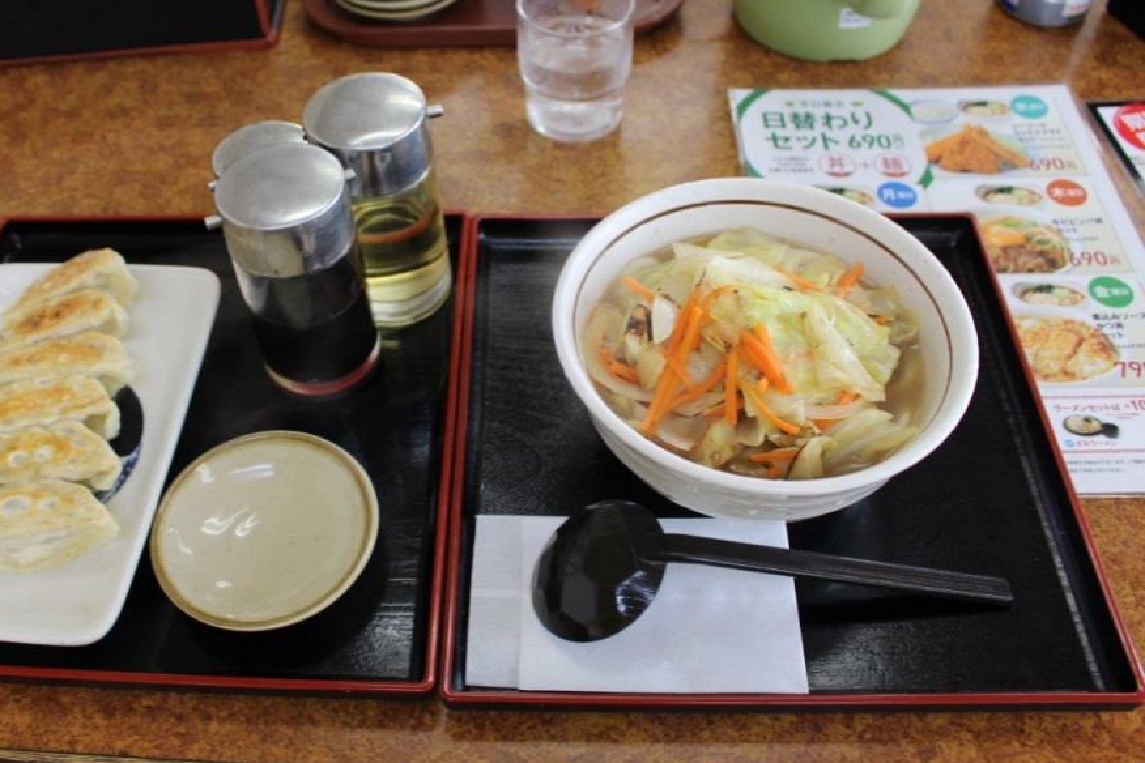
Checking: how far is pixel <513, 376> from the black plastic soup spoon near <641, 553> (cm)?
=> I get 12.9 cm.
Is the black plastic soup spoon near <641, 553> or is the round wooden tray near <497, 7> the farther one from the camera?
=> I'd go with the round wooden tray.
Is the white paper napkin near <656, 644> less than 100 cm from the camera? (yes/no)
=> yes
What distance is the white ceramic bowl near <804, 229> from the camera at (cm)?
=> Somewhere near 58.7 cm.
